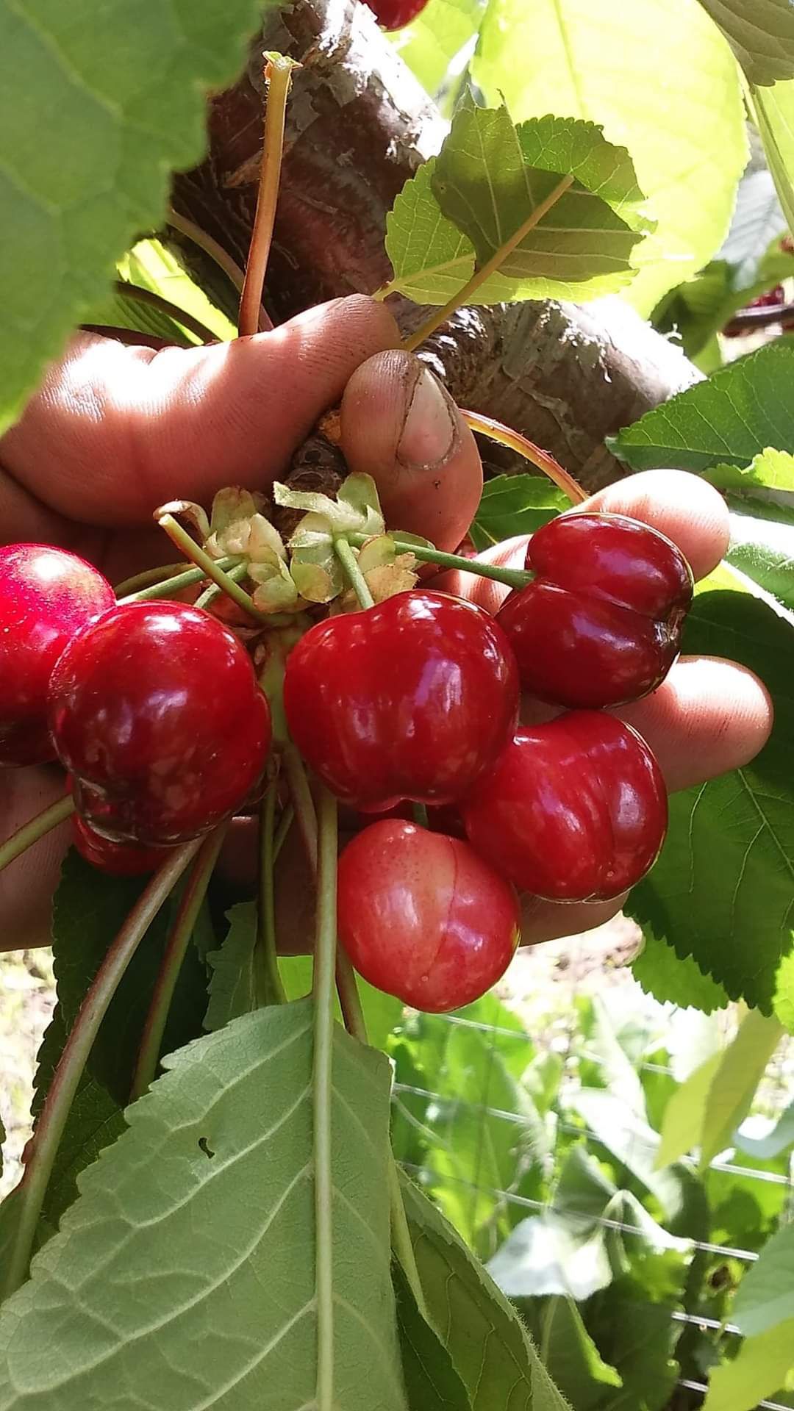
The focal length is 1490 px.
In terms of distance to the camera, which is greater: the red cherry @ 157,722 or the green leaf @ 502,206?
the green leaf
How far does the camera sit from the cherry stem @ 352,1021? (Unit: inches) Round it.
7 in
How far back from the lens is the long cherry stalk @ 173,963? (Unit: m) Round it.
0.17 m
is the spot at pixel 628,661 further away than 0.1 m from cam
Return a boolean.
true
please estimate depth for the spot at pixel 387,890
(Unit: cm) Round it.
16 cm
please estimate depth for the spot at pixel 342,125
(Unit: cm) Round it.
21 cm
